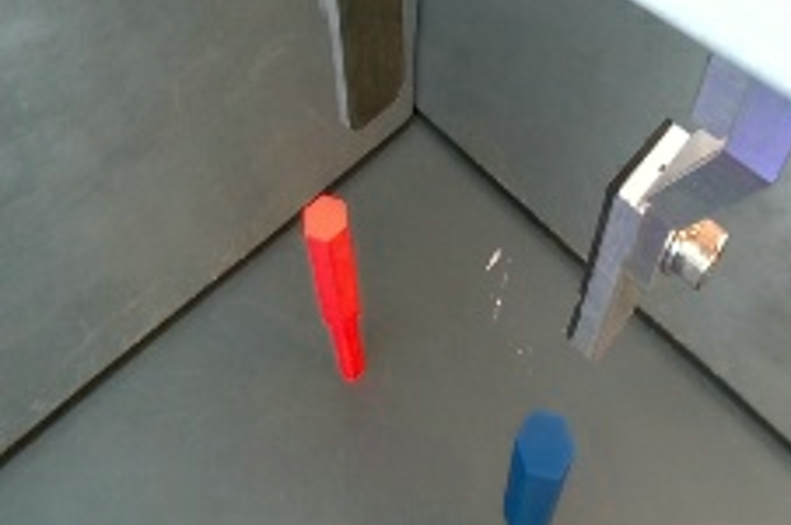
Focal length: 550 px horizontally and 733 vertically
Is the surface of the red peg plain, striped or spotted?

Plain

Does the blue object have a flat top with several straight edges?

Yes

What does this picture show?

A red peg and a blue peg stand on a dark grey surface between grey walls that meet in a corner, with parts of a gripper in view.

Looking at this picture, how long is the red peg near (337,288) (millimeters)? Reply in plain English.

The maximum extent of the red peg near (337,288) is roughly 100 millimetres.

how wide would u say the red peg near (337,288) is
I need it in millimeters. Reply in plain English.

Edge to edge, the red peg near (337,288) spans 23 millimetres.

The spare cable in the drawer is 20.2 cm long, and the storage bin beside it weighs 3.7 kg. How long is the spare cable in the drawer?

20.2 cm

